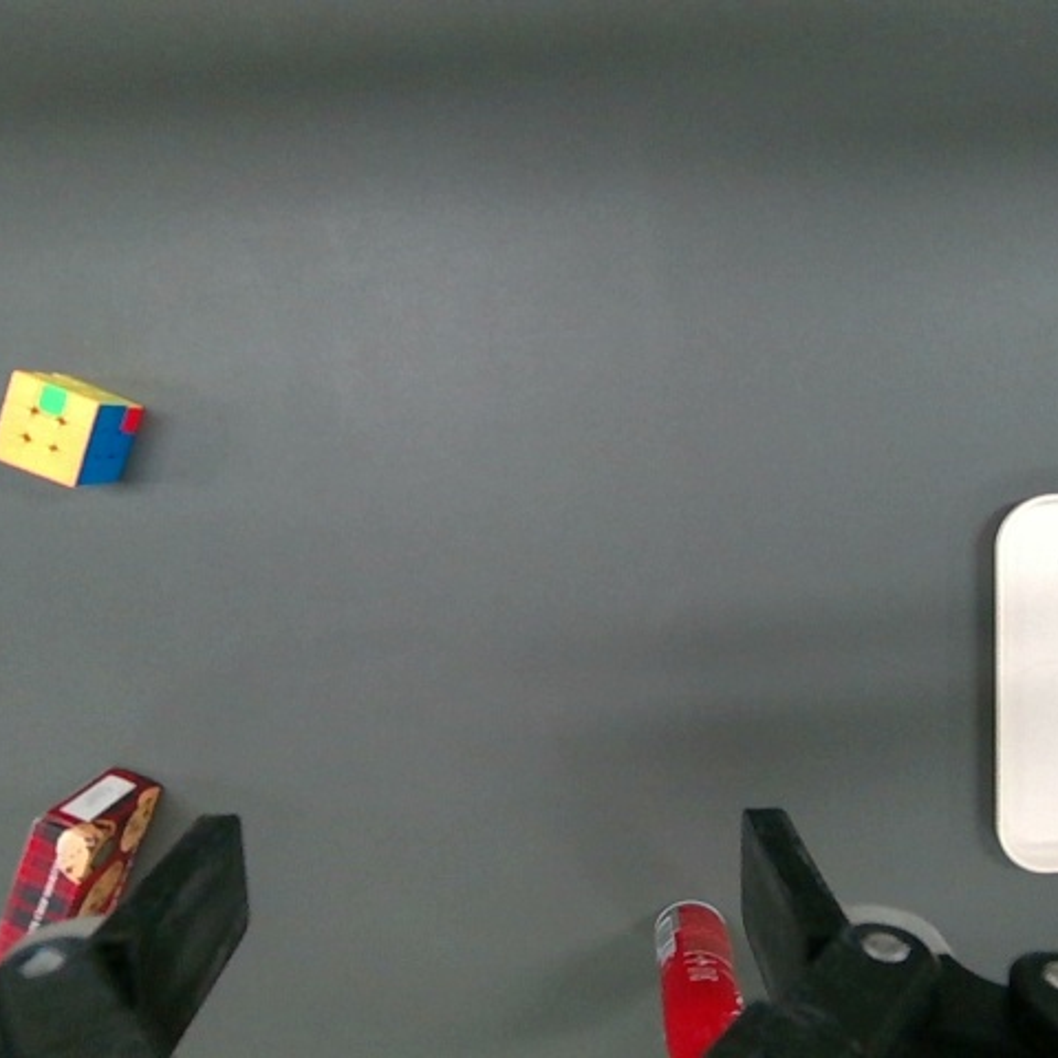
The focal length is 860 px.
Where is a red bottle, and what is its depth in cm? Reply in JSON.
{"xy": [702, 1001], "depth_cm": 50.1}
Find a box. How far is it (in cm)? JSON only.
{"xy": [80, 854], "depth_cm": 53.3}
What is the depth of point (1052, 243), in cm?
55.6
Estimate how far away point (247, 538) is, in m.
0.593
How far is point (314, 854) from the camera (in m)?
0.621
